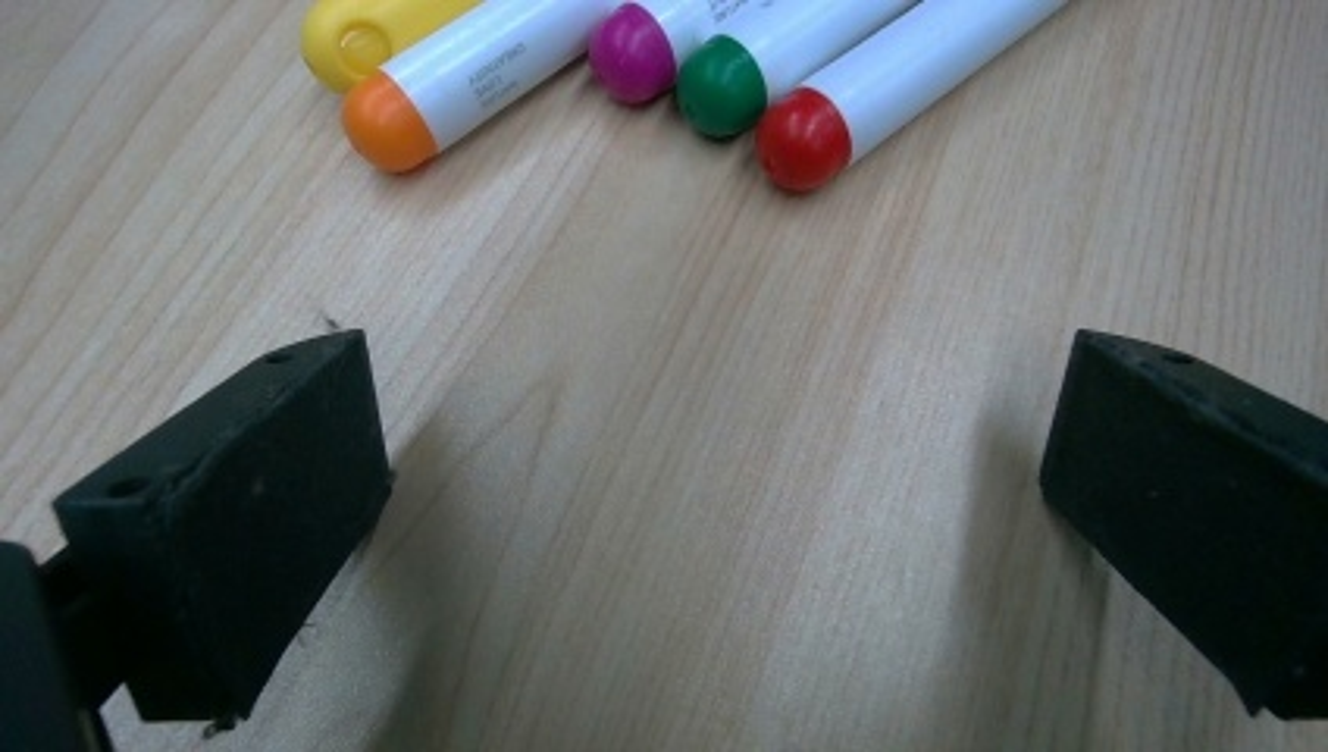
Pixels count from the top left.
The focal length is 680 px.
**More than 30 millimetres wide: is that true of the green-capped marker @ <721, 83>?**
No.

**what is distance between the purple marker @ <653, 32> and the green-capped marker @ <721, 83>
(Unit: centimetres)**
1.4 centimetres.

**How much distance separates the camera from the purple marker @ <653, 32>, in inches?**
4.3 inches.

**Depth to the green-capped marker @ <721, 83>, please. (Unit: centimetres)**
10.6 centimetres.

